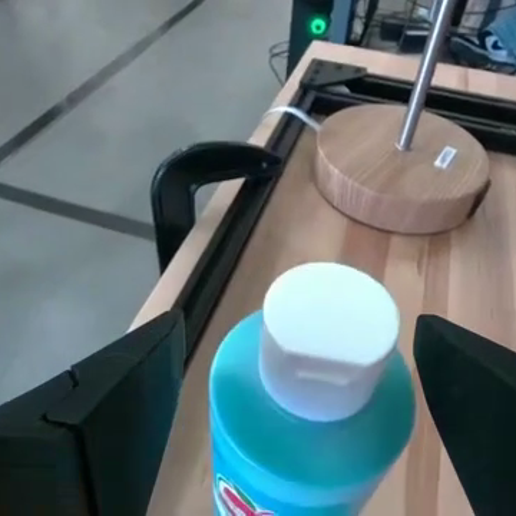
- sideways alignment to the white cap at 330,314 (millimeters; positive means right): 3
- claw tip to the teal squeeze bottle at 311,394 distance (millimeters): 18
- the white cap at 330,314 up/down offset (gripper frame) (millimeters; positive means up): 14
